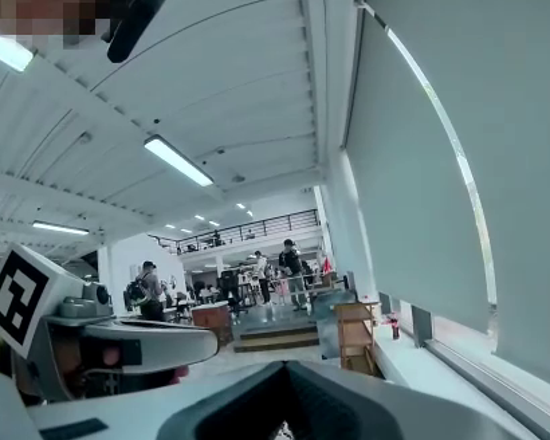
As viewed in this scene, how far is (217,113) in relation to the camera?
207.5cm

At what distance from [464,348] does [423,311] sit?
37.4 cm

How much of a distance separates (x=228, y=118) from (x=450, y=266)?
237.4 centimetres

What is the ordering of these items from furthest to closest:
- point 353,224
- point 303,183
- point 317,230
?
point 317,230
point 303,183
point 353,224

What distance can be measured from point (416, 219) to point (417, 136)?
0.445 metres

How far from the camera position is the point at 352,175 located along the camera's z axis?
95.19 inches

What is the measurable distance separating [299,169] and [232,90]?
6.520ft

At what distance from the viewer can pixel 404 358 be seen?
97.4 cm

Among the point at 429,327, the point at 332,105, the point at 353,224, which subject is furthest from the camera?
the point at 353,224

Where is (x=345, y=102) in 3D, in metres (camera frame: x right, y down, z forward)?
(0.640, -1.132, 1.770)

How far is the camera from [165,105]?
1789mm

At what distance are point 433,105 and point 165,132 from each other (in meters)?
2.421

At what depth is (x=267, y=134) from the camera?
2.585 m

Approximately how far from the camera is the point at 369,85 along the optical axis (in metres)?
1.265

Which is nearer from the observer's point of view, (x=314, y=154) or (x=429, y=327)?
(x=429, y=327)

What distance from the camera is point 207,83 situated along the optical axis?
5.561 feet

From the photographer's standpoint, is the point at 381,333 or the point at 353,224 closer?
the point at 381,333

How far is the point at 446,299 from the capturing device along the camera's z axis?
71.5cm

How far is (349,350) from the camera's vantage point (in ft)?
5.970

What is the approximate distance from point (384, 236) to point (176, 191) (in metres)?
3.375

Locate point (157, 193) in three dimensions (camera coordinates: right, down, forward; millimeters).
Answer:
(-2088, -519, 3406)

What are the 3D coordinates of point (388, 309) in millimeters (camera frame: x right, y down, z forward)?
(1284, 972, 1912)

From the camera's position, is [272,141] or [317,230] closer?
[272,141]
